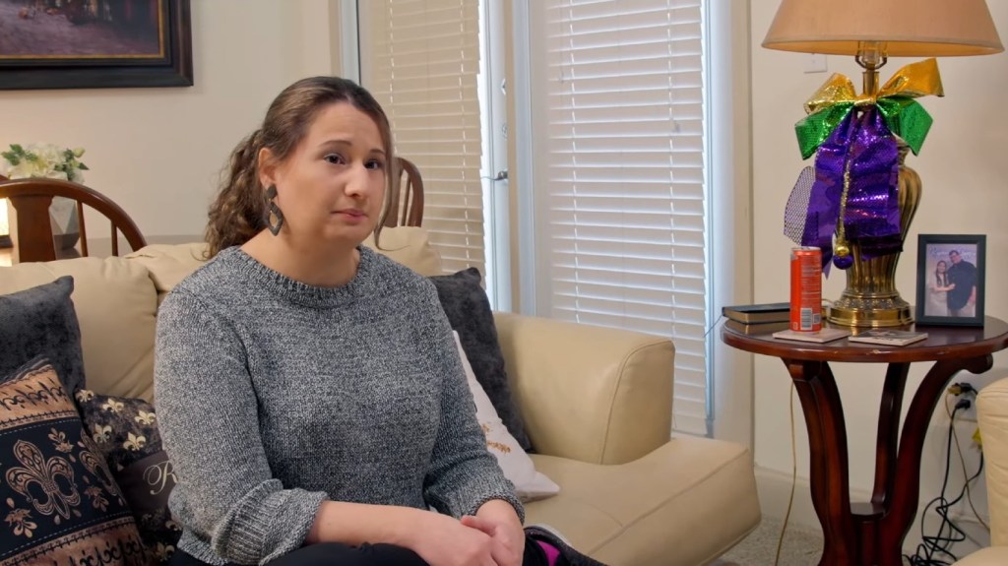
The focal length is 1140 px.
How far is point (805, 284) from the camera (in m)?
2.06
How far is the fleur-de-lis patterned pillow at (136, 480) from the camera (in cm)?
166.7
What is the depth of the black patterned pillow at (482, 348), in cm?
224.4
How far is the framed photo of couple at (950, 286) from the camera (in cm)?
211.7
